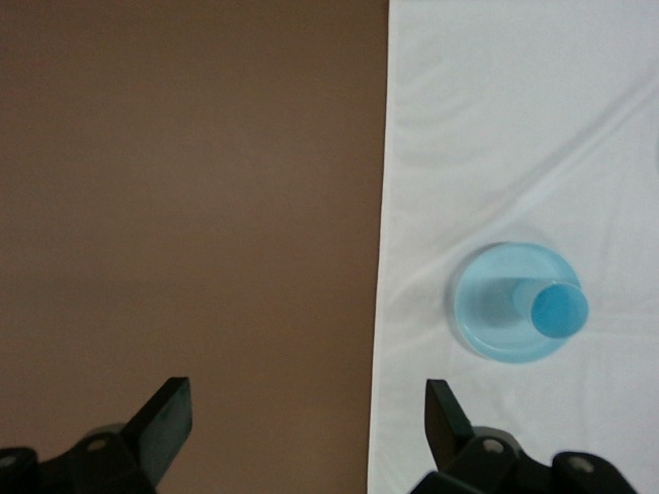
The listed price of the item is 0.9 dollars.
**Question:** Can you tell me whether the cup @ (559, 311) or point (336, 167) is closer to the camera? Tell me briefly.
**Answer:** Looks like the cup @ (559, 311).

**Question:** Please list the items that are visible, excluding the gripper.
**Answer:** A blue cup and a blue plate.

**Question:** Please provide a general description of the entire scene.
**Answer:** A blue cup stands on a blue plate, which rests on a white cloth at the right of the view. The left side is a plain brown surface. Two dark gripper fingers are visible along the bottom edge.

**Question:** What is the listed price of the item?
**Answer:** 0.9 dollars

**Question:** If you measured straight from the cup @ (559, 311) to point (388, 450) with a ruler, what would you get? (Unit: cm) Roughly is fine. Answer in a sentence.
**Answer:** It comes to 35 cm.

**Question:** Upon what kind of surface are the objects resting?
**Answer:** The objects are resting on a white cloth.

